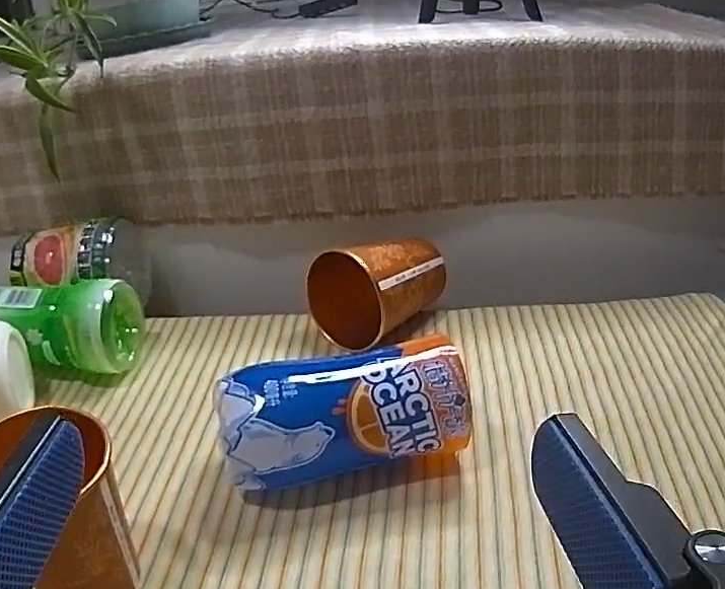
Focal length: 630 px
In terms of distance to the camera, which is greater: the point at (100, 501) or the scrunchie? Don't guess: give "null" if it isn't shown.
null
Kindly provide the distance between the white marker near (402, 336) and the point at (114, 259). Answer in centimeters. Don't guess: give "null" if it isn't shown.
null
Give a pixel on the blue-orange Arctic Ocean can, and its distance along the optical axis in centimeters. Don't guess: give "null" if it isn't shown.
(349, 422), 29.7cm
